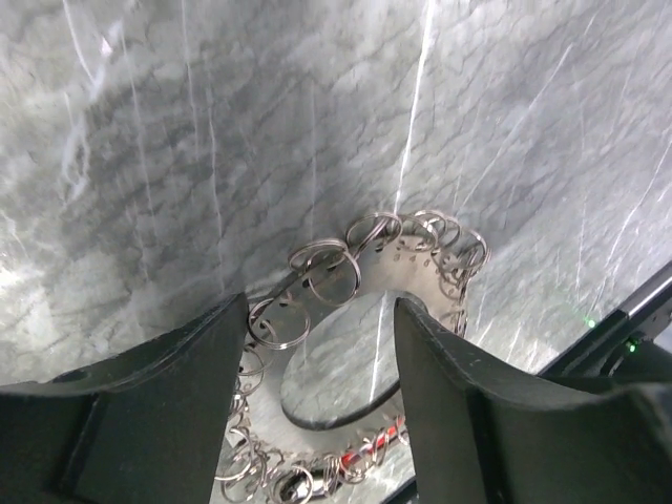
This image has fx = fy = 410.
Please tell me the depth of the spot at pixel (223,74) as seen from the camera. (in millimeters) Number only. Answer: 112
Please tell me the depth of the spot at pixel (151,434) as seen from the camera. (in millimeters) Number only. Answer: 74
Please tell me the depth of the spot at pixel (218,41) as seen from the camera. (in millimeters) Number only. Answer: 108
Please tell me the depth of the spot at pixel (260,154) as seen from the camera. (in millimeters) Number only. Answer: 129
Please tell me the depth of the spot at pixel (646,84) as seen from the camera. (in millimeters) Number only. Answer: 223
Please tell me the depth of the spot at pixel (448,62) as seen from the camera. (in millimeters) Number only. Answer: 149
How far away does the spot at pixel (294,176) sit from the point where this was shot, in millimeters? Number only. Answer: 139
